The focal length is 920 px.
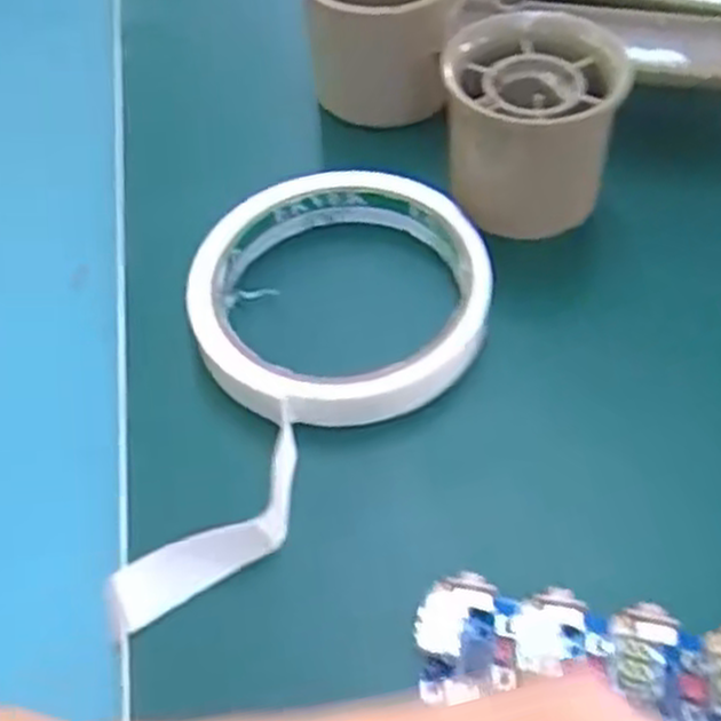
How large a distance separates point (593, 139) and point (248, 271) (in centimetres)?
12.1

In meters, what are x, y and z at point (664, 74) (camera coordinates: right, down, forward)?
(0.102, -0.096, 0.306)

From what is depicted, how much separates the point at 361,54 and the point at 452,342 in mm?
117

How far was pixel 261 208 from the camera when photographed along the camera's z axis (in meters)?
0.30

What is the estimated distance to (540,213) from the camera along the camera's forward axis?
317mm

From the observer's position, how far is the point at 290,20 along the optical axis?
0.64m

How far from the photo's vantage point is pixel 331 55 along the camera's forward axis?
1.044 ft

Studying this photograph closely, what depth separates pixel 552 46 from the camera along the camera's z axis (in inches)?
11.65

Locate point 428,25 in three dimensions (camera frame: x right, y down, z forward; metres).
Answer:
(0.024, -0.116, 0.313)

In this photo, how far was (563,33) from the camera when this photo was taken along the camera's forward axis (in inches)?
11.42

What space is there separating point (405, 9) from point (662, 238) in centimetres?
11.5

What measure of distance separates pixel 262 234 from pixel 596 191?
115 millimetres

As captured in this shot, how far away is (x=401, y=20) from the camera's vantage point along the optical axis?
0.31m

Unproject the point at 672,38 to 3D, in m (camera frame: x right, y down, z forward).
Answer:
(0.111, -0.115, 0.325)

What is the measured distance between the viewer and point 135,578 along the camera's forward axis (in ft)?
0.78

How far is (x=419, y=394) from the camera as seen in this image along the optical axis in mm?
265
